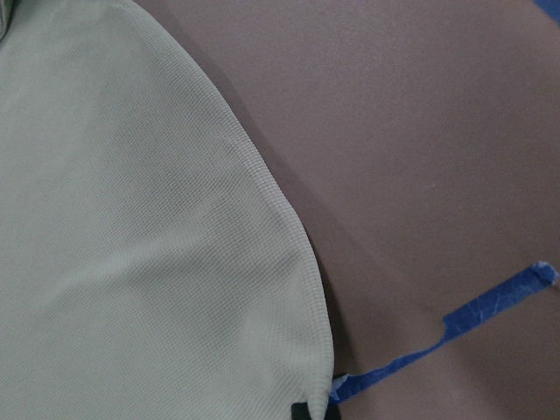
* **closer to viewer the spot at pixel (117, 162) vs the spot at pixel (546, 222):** spot at pixel (546, 222)
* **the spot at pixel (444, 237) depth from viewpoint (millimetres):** 185
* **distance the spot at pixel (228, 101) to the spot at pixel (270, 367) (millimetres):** 149
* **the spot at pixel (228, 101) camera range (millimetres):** 238
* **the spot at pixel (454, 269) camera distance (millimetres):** 182
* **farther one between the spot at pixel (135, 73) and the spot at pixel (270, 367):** spot at pixel (135, 73)
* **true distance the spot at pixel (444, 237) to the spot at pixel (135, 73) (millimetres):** 215
